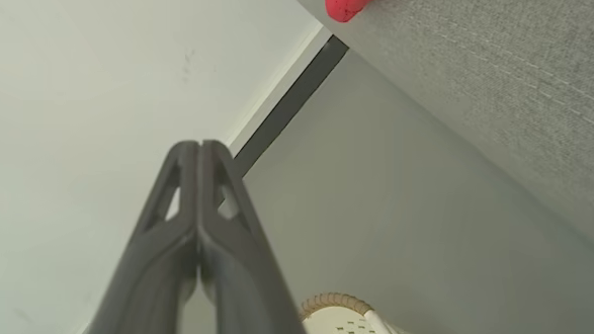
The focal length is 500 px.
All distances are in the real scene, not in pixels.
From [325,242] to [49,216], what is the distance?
446mm

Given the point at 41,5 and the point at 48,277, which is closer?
the point at 41,5

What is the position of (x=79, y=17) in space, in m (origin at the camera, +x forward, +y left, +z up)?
(0.586, 0.280, 0.194)

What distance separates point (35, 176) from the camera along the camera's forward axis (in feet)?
2.28

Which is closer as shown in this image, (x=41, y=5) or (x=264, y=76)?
(x=41, y=5)

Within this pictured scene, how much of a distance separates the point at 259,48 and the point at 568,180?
54.5cm

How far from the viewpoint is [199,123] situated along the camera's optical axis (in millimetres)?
746

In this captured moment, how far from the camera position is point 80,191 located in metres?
0.74

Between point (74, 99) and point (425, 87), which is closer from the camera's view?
point (425, 87)

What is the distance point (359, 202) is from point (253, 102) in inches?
9.02

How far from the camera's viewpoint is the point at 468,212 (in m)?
0.56

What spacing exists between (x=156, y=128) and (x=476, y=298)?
1.576 ft

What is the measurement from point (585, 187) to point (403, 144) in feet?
1.45

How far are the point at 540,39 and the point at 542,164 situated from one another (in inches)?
2.24

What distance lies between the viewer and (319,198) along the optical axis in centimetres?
71.8

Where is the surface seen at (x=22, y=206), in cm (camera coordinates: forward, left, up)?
(71.8, 43.5, -6.6)

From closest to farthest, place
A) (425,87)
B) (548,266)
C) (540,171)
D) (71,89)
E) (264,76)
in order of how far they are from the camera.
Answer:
(540,171)
(425,87)
(548,266)
(71,89)
(264,76)

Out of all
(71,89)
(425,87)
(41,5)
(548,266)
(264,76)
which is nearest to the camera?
(425,87)

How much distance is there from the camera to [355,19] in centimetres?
33.1

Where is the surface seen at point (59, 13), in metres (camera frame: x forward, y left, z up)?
(0.573, 0.302, 0.197)

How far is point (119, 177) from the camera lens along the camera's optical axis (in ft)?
2.46

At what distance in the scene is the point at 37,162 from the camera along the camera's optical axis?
682 millimetres

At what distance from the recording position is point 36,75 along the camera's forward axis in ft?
1.99
